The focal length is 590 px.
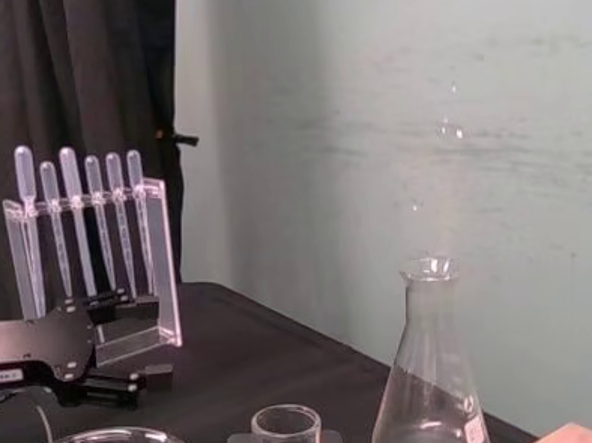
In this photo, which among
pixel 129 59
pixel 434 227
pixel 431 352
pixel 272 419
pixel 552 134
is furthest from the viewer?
pixel 129 59

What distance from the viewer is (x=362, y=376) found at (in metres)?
0.582

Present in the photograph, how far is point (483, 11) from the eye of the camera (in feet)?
2.482

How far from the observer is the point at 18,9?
0.987 m

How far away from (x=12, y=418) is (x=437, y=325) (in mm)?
400

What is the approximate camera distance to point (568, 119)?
0.692 m

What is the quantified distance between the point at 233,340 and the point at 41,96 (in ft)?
1.993

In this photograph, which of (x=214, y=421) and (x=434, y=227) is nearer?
(x=214, y=421)

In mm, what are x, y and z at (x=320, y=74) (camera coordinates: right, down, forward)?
(41, -253, 1035)

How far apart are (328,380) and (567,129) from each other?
0.396 meters

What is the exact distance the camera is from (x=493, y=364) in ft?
2.761

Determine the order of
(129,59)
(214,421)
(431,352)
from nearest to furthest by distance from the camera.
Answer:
(431,352) → (214,421) → (129,59)

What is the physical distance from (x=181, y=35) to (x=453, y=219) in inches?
34.95

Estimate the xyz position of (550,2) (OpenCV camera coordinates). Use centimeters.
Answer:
(28.1, -24.3, 68.7)

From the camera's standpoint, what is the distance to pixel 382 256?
99.4cm

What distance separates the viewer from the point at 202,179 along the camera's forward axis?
1487 millimetres

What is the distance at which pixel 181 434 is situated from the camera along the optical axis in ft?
1.628

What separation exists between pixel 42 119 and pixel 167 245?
51.7 centimetres

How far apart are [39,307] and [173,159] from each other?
28.12 inches

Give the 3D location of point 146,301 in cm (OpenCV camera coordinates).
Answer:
(-11.9, 6.3, 46.1)

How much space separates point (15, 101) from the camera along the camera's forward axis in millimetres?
1056

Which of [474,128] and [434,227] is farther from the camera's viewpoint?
[434,227]

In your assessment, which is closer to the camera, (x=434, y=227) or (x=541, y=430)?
(x=541, y=430)
